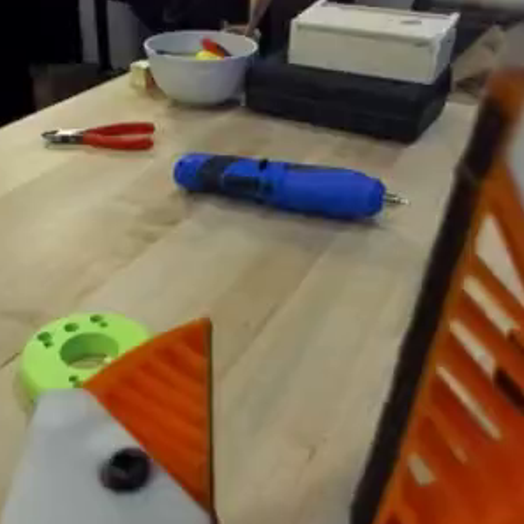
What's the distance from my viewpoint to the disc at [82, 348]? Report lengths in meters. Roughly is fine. 0.44 m
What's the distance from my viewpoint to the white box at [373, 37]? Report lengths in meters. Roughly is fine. 0.78 m
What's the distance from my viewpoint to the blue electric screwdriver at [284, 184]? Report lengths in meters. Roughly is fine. 0.60 m
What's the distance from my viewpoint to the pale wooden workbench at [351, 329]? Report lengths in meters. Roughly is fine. 0.48 m
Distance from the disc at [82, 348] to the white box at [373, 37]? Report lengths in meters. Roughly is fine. 0.57 m
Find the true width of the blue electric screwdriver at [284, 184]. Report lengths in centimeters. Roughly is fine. 5 cm
